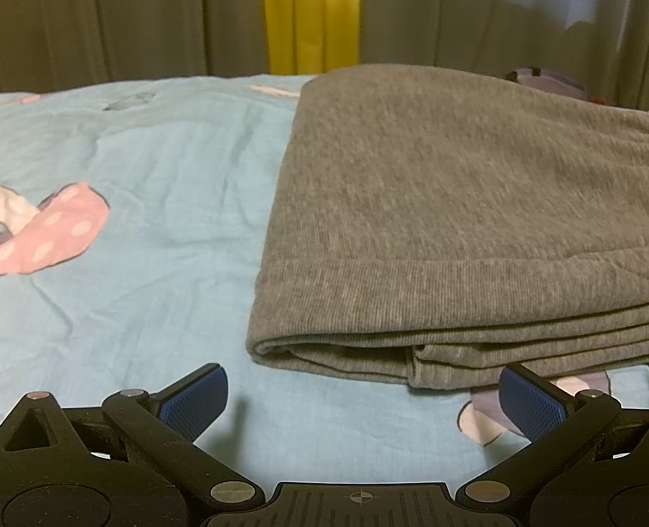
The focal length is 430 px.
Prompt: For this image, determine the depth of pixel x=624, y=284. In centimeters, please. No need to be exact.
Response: 16

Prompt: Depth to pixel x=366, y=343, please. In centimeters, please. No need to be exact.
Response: 17

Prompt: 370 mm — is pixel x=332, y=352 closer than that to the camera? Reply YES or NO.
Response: YES

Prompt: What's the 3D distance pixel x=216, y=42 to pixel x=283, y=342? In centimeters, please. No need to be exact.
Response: 103

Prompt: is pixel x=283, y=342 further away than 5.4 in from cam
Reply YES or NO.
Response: YES

